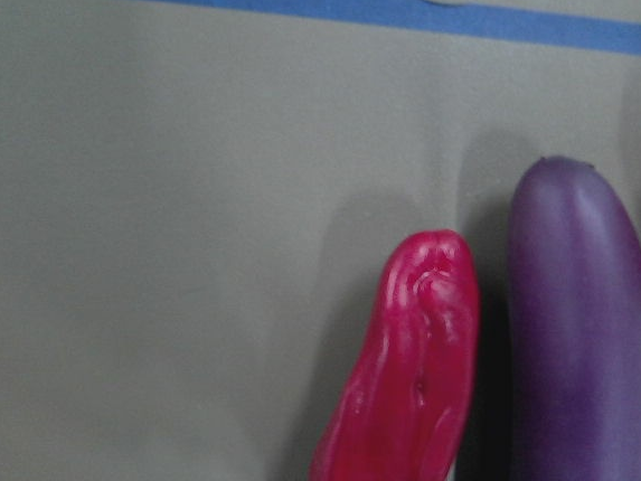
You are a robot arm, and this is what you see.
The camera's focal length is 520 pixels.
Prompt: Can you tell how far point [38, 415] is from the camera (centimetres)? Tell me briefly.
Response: 16.4 cm, roughly.

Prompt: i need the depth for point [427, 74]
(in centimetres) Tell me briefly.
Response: 16.4 cm from the camera.

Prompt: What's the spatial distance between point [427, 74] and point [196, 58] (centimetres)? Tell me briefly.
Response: About 7.2 cm apart.

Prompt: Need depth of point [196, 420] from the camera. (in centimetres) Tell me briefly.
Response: Approximately 16.6 cm.

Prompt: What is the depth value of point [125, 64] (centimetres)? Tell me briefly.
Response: Around 15.9 cm.

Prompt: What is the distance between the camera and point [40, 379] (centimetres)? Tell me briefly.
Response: 16.3 cm or so.

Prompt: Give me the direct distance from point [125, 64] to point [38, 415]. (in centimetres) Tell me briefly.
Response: Somewhere around 11.2 cm.

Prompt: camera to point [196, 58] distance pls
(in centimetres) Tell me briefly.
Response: Its depth is about 16.0 cm.

